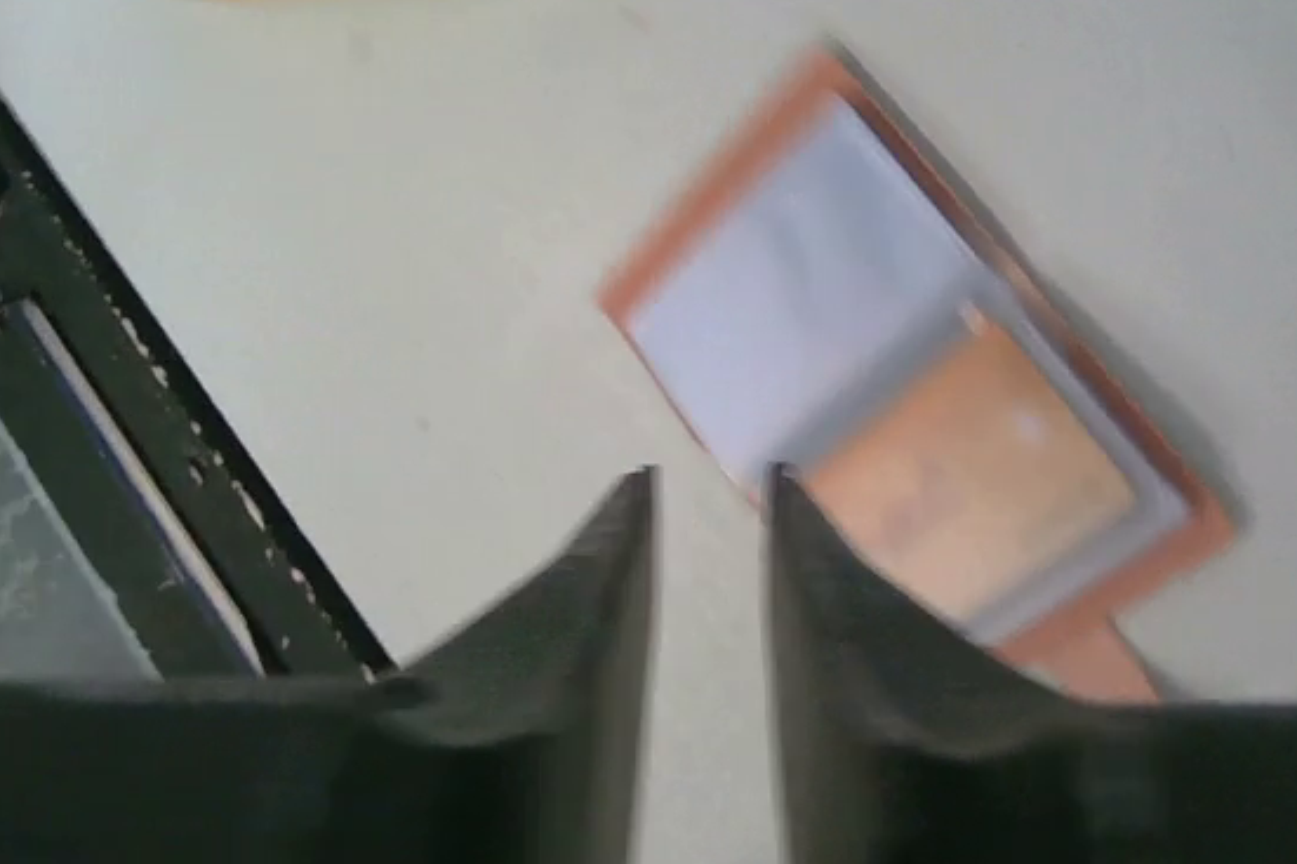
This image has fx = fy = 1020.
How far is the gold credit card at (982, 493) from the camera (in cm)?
24.8
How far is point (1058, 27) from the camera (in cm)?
24.0
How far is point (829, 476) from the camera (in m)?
0.275
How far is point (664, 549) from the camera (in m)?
0.322
